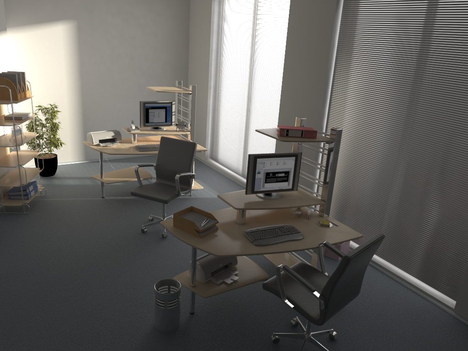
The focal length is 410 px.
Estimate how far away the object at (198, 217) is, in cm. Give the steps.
Endpoints: (173, 217), (218, 221)
Physical span: about 37.7 cm
Span in pixels = sqrt((218 - 173)^2 + (221 - 217)^2) = 45 px
Depth = focal length * physical span / span in pixels = 410 * 37.7 / 45 = 343.5 cm
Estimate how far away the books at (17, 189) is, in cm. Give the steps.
Endpoints: (8, 195), (37, 186)
Physical span: about 39.0 cm
Span in pixels = sqrt((37 - 8)^2 + (195 - 186)^2) = 30 px
Depth = focal length * physical span / span in pixels = 410 * 39.0 / 30 = 533.0 cm
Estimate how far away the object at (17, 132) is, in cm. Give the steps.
Endpoints: (14, 125), (14, 138)
Physical span: about 16.4 cm
Span in pixels = 138 - 125 = 13 px
Depth = focal length * physical span / span in pixels = 410 * 16.4 / 13 = 517.2 cm
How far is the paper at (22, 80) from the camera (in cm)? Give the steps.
Endpoints: (12, 71), (27, 90)
Physical span: about 30.3 cm
Span in pixels = sqrt((27 - 12)^2 + (90 - 71)^2) = 24 px
Depth = focal length * physical span / span in pixels = 410 * 30.3 / 24 = 517.6 cm
